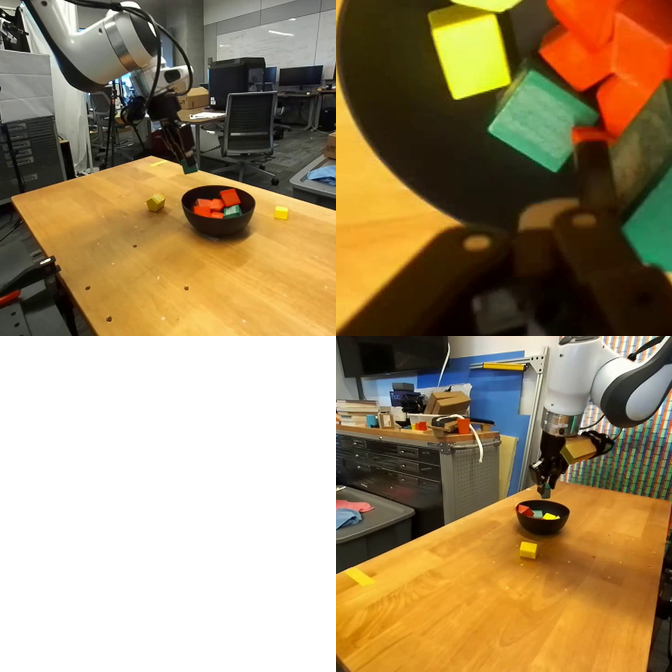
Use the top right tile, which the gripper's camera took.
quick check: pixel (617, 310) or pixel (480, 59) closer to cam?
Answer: pixel (617, 310)
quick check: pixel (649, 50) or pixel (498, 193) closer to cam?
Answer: pixel (649, 50)
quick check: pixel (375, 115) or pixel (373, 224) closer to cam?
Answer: pixel (375, 115)
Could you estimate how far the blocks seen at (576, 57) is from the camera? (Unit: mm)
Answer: 284 mm
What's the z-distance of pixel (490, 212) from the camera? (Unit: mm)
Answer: 305 mm
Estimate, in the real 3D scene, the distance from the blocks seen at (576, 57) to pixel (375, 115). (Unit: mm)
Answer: 87 mm
